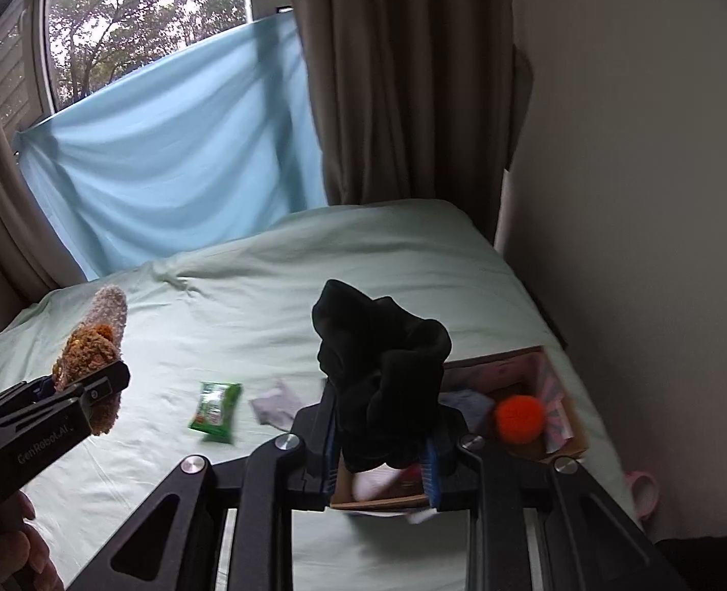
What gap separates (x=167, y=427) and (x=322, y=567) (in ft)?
1.194

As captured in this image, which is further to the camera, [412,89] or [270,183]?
[270,183]

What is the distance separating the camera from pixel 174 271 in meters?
0.729

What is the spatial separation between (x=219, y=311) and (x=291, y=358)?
0.229 m

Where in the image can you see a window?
(141, 25)

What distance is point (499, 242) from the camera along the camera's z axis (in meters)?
0.954

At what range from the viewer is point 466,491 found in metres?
0.065

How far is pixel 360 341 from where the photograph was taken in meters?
0.107

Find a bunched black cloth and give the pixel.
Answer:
(381, 363)

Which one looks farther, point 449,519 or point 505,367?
point 505,367

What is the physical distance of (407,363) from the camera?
9.7 cm

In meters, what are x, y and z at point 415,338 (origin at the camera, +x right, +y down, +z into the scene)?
(0.018, 0.015, 0.110)

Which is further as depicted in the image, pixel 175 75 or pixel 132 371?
pixel 175 75

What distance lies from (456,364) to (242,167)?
2.945ft

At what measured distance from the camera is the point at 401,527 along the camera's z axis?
326mm

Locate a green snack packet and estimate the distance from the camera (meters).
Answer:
[215, 411], 0.440 meters

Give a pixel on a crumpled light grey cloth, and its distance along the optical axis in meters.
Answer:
[276, 406], 0.471 meters

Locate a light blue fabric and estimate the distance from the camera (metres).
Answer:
(171, 168), 0.850 metres

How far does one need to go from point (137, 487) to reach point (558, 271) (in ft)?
3.411

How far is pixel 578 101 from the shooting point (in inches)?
18.00

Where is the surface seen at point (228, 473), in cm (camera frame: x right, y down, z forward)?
(-3.7, 4.8, 7.0)

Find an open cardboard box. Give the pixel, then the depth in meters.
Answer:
(565, 445), 0.309 meters

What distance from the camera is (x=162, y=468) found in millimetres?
399
